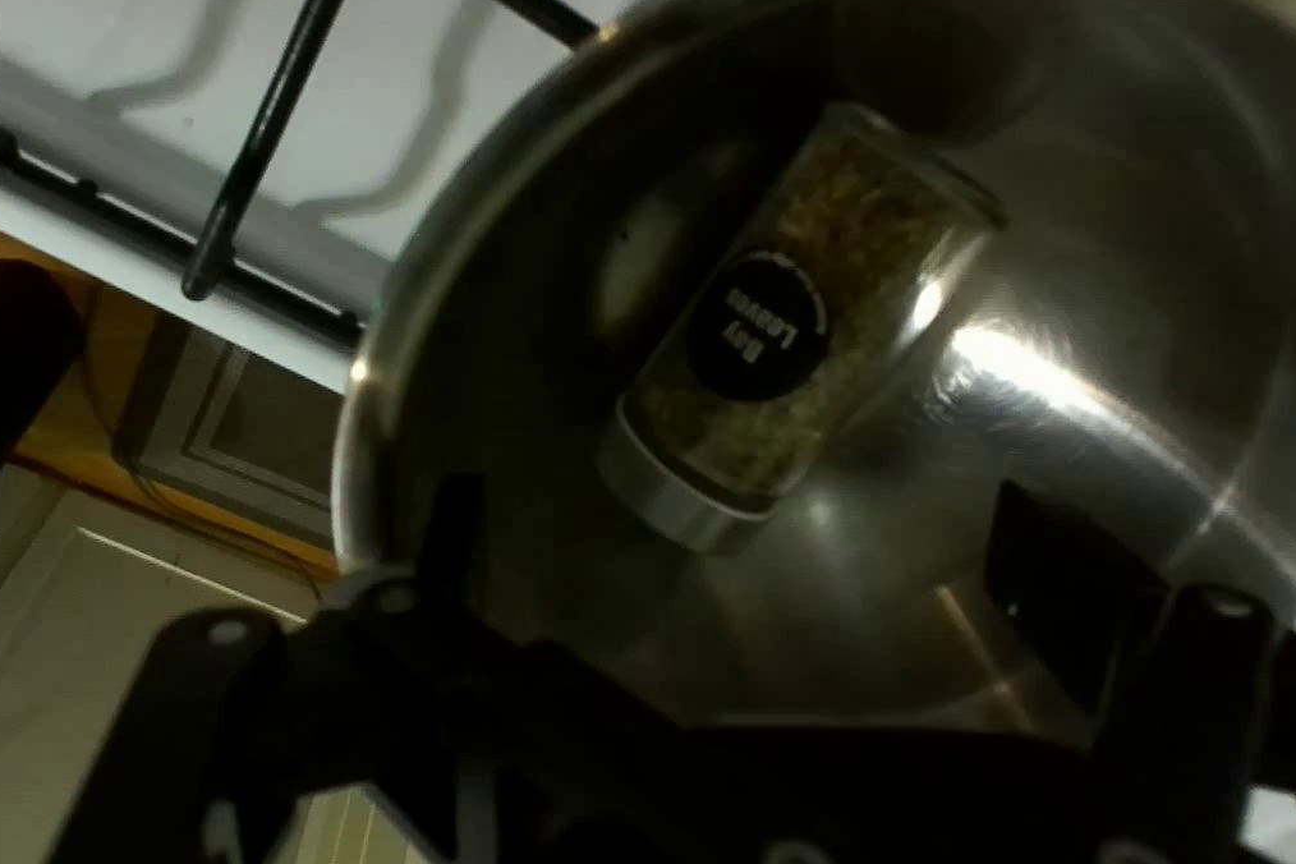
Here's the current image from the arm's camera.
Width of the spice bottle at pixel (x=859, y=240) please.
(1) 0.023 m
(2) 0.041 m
2
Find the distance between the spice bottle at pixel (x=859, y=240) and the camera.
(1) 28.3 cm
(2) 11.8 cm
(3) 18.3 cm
3
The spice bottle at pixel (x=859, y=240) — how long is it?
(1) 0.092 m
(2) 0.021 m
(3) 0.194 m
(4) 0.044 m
1
